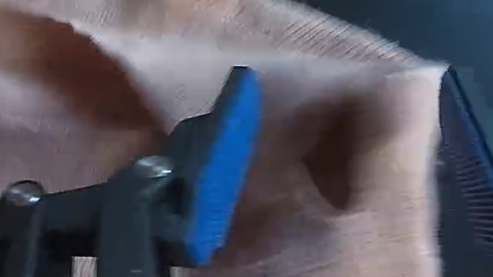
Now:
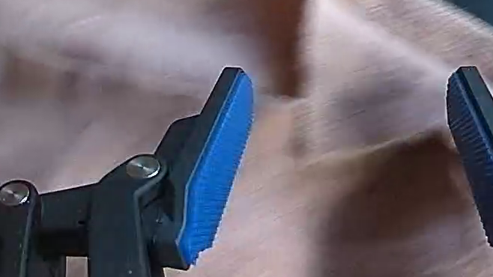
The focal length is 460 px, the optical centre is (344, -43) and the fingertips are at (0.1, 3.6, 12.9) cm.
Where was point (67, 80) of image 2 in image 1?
out of view
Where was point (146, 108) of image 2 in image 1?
[15, 145]
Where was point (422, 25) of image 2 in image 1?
[275, 33]
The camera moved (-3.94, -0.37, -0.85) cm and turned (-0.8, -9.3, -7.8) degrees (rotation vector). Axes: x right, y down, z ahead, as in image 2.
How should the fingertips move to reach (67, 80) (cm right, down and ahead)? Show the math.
Match in image 1: out of view, so can't triangulate
Estimated depth ≈ 18.5 cm
Right of the camera ≈ -13.2 cm
Down from the camera ≈ 5.9 cm
From the fingertips = (right, down, depth) − fingertips = (-13.2, 5.9, 18.5) − (0.1, 3.6, 12.9) = (-13.3, 2.3, 5.6) cm
If I closed now, would that point be between the fingertips? no
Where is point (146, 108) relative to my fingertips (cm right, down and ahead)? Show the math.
Match in image 1: (15, 145)
Lens distortion: too large to triangulate
Estimated depth ≈ 17.0 cm
Right of the camera ≈ -8.2 cm
Down from the camera ≈ 6.2 cm
From the fingertips = (right, down, depth) − fingertips = (-8.2, 6.2, 17.0) − (0.1, 3.6, 12.9) = (-8.3, 2.6, 4.1) cm
If I closed now, would that point be between the fingertips? no
